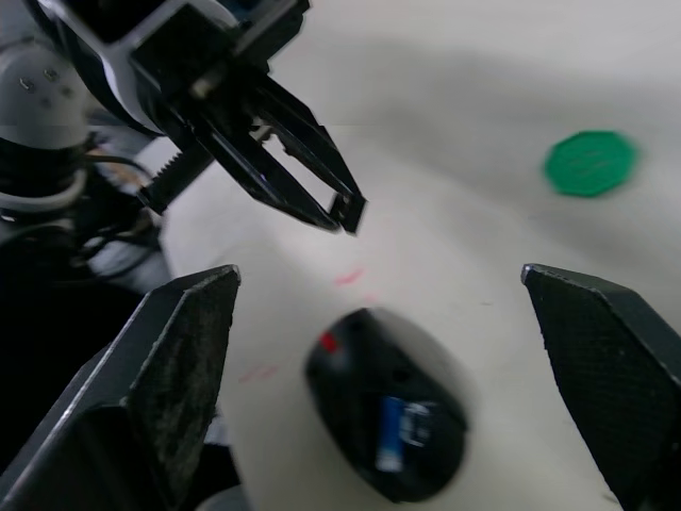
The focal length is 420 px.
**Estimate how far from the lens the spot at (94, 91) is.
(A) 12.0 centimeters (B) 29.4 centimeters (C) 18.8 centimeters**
C

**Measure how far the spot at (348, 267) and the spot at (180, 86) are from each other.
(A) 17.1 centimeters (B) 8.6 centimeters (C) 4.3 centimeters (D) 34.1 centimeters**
A

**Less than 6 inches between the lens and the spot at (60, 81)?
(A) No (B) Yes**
A

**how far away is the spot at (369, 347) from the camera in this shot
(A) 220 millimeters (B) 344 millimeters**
A

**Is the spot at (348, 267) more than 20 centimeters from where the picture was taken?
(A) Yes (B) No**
A

